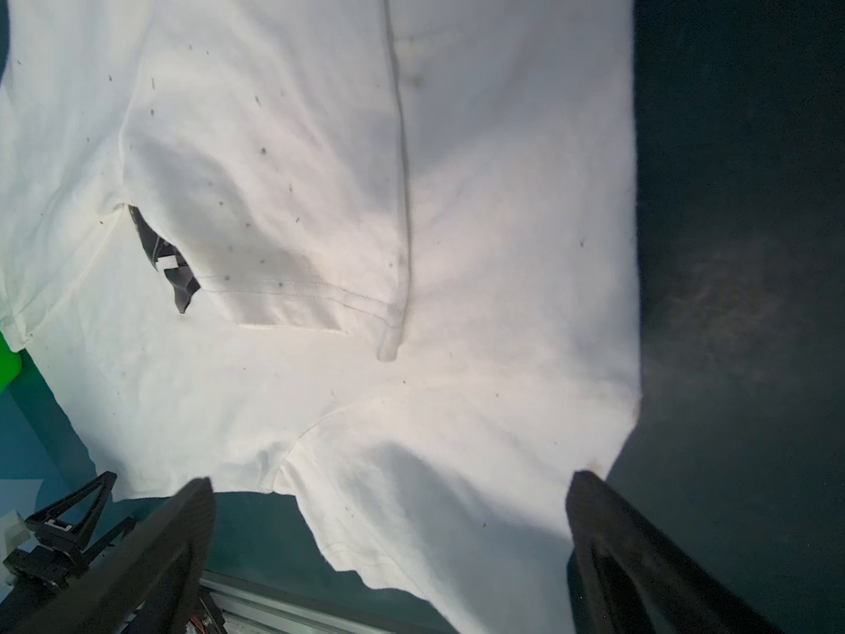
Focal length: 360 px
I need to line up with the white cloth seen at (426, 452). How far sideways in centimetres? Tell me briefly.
Around 2.6 cm right.

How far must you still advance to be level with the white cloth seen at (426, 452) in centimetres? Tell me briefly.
Still 6.4 cm.

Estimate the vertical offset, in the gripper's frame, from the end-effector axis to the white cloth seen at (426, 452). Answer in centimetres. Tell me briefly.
Move the gripper 5.5 cm down.

